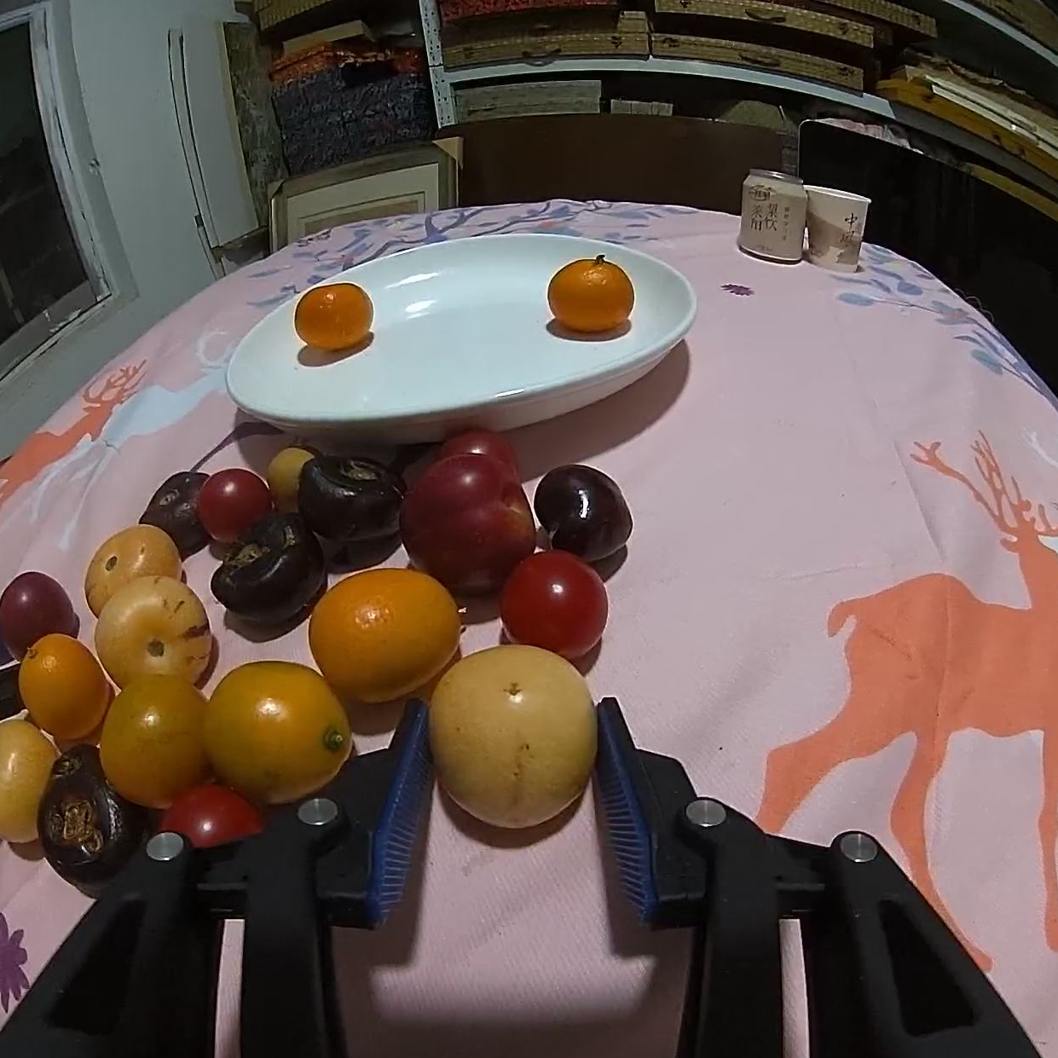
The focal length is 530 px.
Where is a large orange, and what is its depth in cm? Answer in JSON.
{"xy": [384, 633], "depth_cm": 12.4}
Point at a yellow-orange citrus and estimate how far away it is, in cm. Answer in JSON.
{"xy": [276, 731], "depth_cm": 10.6}
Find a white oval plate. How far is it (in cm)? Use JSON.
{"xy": [596, 376], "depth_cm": 17.7}
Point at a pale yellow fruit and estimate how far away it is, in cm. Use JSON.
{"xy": [512, 733], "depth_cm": 9.9}
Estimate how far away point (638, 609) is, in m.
0.154
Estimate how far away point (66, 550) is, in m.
0.200
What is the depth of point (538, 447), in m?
0.210
